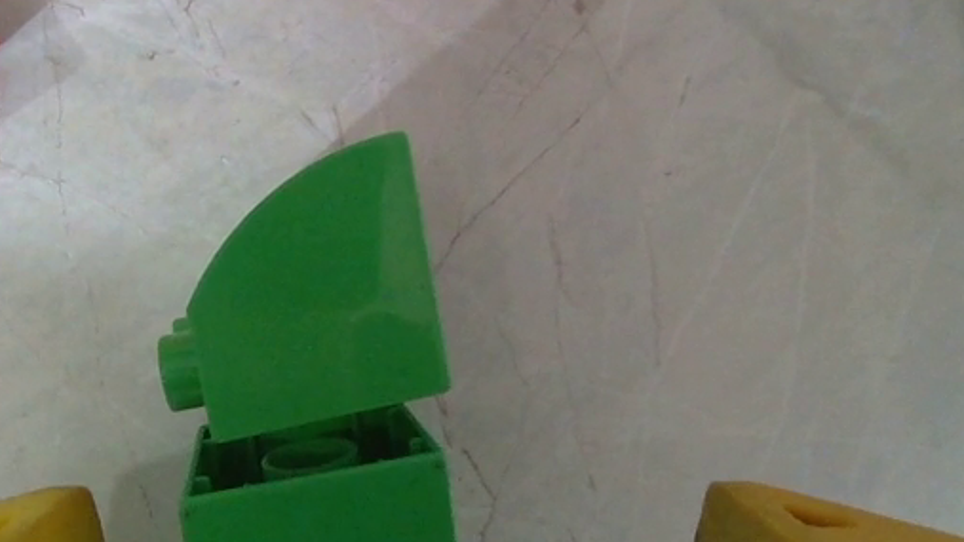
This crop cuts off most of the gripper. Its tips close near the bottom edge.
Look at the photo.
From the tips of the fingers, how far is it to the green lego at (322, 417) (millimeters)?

19

